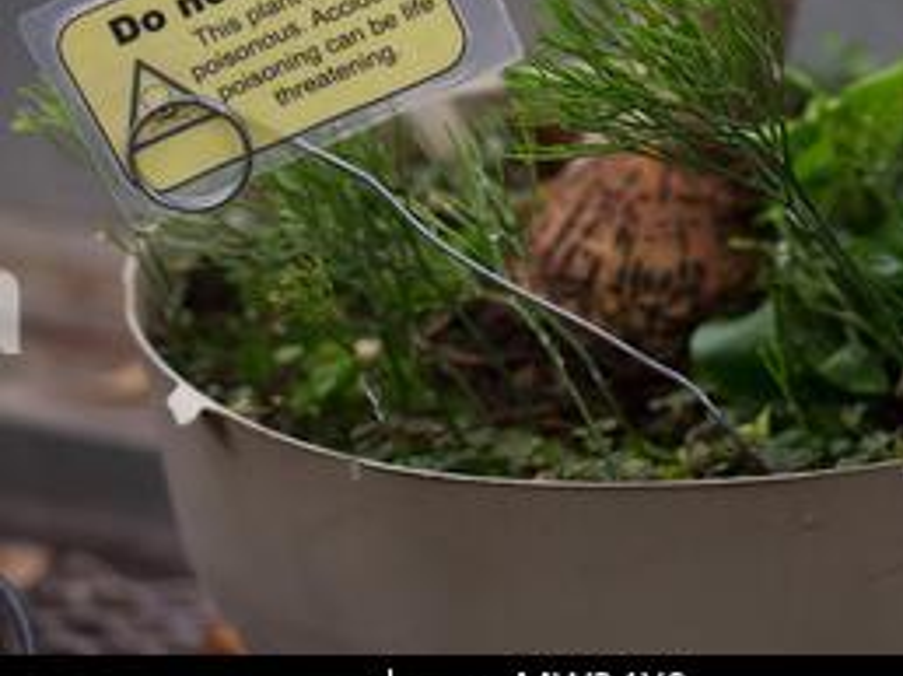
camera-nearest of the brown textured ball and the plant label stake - the plant label stake
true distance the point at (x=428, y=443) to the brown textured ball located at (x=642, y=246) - 8.3cm
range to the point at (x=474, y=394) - 85.9cm
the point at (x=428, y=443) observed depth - 83.7cm
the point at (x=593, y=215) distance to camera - 88.0cm
